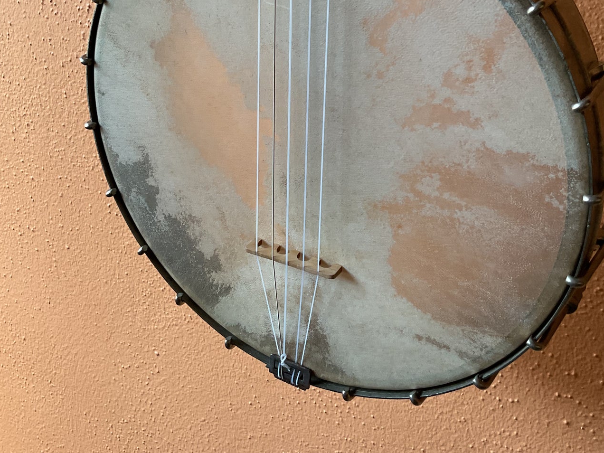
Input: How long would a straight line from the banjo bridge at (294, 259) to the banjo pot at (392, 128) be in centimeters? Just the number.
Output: 9.7
